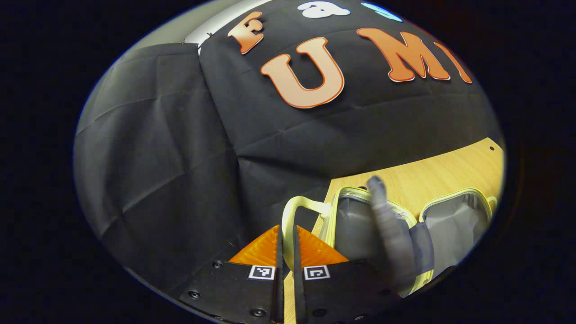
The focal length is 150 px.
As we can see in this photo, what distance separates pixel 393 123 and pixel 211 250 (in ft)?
3.097

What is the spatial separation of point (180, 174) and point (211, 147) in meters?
0.208

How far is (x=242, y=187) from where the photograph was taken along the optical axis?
27.05 inches

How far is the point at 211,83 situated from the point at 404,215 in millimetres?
972

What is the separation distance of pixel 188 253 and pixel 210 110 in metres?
0.756

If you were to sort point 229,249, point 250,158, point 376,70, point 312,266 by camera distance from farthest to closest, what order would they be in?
point 250,158
point 229,249
point 376,70
point 312,266

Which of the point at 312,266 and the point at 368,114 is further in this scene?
the point at 368,114

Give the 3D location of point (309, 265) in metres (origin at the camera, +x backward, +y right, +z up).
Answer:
(-0.072, 0.014, -0.076)

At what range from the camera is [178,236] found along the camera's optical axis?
350 mm

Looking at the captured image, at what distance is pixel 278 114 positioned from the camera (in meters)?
0.580

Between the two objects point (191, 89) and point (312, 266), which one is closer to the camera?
point (312, 266)

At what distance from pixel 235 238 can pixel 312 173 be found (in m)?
0.510

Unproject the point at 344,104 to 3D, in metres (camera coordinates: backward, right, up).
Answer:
(-0.476, 0.220, 0.260)

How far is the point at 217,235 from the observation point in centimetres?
49.0

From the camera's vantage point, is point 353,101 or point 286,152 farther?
point 286,152

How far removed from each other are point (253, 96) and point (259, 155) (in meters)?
0.314

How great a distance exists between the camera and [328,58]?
37.2 cm

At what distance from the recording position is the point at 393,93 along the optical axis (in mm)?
368

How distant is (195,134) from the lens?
538 millimetres

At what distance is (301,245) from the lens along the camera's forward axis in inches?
3.96

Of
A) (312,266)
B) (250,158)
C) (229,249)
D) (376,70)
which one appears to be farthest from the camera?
(250,158)

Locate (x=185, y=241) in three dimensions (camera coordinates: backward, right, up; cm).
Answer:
(-36.5, -38.6, -33.3)

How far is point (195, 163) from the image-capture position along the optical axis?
51.4 cm
